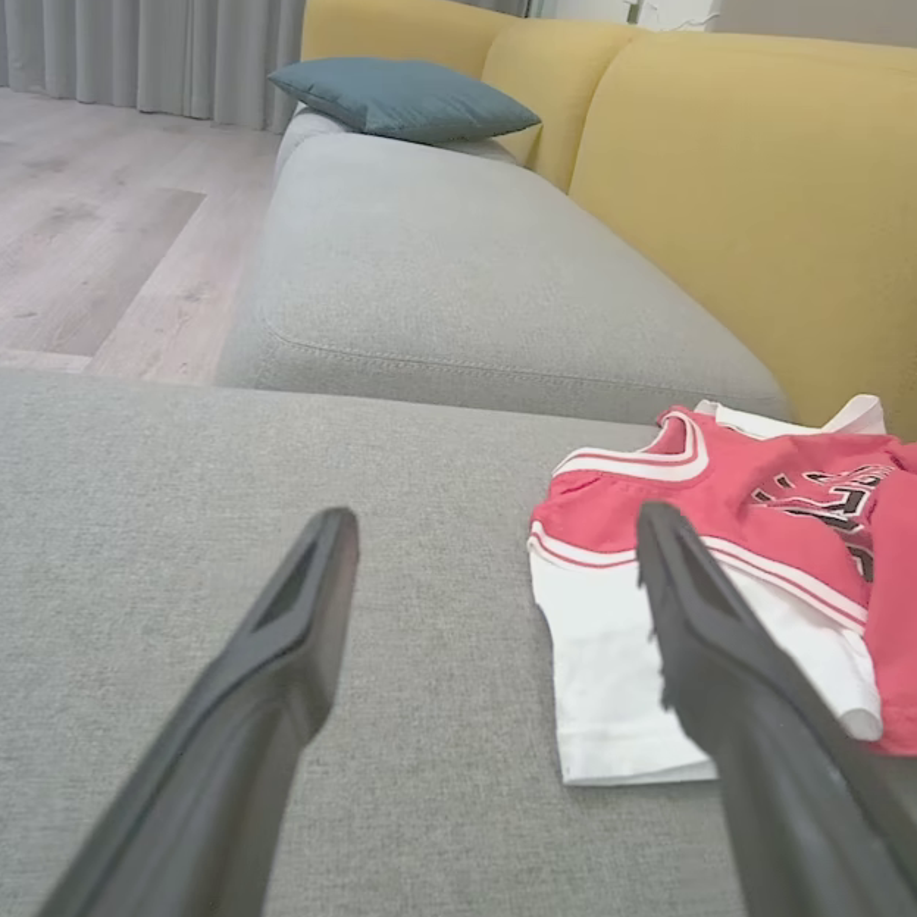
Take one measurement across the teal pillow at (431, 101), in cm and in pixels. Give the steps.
Actual span: about 55.8 cm
Opposite edges: (289, 92), (526, 108)
Apparent span = sqrt((526 - 289)^2 + (108 - 92)^2) = 238 px
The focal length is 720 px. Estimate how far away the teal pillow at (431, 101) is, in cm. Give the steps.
Depth = focal length * actual span / apparent span = 720 * 55.8 / 238 = 168.8 cm
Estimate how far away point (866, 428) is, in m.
0.502
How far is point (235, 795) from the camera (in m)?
0.065
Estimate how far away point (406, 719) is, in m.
0.238
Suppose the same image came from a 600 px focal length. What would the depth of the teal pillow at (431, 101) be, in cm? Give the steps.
Depth = focal length * actual span / apparent span = 600 * 55.8 / 238 = 140.7 cm
